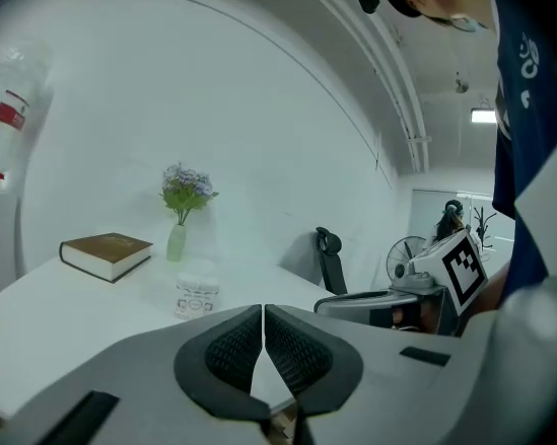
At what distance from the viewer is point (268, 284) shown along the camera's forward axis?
0.535 m

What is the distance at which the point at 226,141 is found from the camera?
0.647 metres

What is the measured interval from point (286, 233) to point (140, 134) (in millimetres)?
879

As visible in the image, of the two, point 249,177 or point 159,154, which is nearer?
point 159,154

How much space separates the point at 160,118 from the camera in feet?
1.492

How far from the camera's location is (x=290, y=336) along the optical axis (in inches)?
2.77

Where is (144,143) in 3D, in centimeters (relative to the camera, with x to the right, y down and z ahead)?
(-50.9, -32.0, 43.4)

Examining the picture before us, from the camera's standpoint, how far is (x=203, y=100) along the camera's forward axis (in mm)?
550

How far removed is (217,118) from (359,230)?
5.387ft

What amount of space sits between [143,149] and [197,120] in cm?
26.0

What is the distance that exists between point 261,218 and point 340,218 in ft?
2.662

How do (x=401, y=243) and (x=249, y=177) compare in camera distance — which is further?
(x=401, y=243)

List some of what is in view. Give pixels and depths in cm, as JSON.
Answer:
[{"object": "container", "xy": [198, 293], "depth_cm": 21.4}]

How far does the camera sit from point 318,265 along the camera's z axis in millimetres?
1179

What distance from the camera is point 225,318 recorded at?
0.075m

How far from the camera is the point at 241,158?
0.704 m

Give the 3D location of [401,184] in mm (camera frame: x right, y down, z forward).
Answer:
(2440, -765, 2623)

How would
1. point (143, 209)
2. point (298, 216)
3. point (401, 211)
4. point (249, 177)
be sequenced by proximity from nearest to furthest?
point (143, 209) → point (249, 177) → point (298, 216) → point (401, 211)
